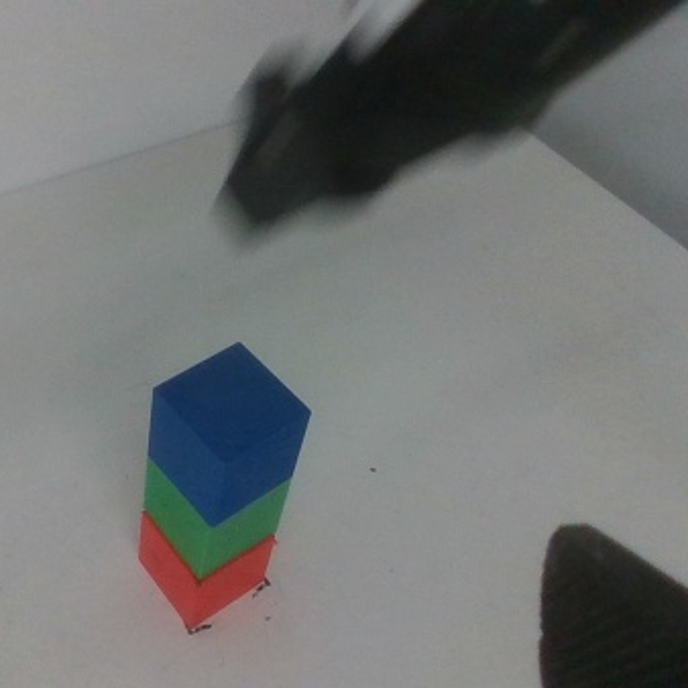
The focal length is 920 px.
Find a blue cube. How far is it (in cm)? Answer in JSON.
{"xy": [226, 426], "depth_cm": 39.4}
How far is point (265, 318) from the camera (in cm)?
66.1
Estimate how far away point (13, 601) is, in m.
0.494
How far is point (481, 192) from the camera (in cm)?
77.9
